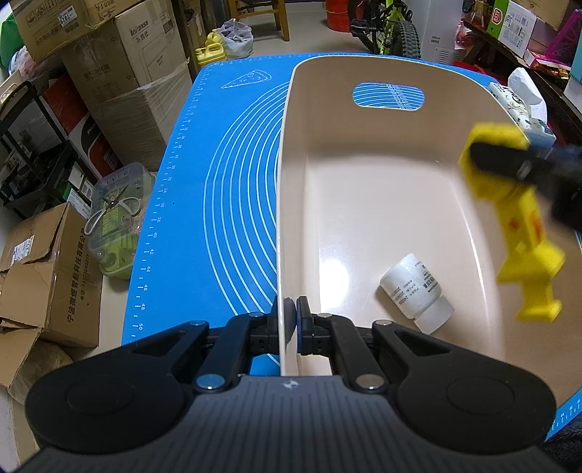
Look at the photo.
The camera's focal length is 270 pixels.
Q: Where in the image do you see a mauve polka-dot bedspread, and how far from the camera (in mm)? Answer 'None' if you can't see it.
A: None
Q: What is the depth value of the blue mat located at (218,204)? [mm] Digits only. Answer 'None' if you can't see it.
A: 282
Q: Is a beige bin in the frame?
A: yep
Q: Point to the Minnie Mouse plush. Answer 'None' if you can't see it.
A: None
